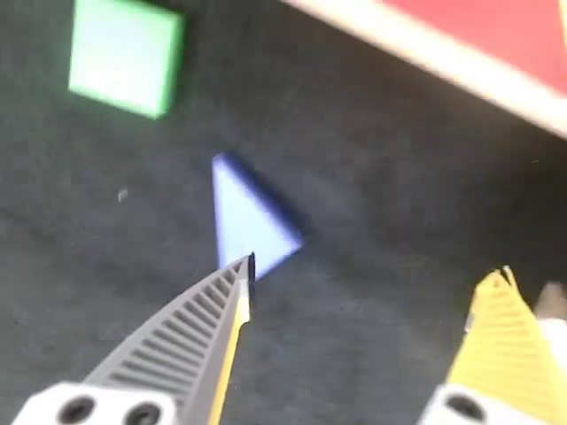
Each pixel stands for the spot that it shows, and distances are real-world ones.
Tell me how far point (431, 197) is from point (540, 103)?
4.8 centimetres

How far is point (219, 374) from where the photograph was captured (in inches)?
3.72

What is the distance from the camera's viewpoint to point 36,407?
2.72 inches

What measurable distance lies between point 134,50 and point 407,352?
171 mm

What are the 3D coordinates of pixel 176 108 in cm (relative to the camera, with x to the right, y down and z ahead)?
(-3.9, -3.9, 16.0)

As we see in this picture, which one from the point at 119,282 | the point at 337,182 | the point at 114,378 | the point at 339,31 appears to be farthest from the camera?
the point at 119,282

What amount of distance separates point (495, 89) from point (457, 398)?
10.9cm

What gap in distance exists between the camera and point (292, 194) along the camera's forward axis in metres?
0.17

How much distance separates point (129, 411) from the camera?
0.228ft

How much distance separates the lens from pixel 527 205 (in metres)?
0.15

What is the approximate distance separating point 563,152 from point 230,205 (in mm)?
126

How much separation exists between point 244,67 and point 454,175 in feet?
0.29

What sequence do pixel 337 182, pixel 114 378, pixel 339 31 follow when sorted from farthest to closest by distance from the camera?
pixel 337 182, pixel 339 31, pixel 114 378

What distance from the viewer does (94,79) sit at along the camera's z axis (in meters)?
0.15

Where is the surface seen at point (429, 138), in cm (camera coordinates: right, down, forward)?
(5.8, -2.6, 15.0)

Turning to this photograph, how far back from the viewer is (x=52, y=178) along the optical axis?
0.593 ft

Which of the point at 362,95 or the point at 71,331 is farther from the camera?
the point at 71,331

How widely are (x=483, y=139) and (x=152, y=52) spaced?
0.405 feet

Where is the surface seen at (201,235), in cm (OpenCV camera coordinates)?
(-3.2, 1.2, 18.0)

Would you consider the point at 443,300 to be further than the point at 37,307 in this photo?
No

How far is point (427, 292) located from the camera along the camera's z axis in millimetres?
174

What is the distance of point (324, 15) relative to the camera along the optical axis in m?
0.14

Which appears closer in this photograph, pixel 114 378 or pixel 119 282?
pixel 114 378
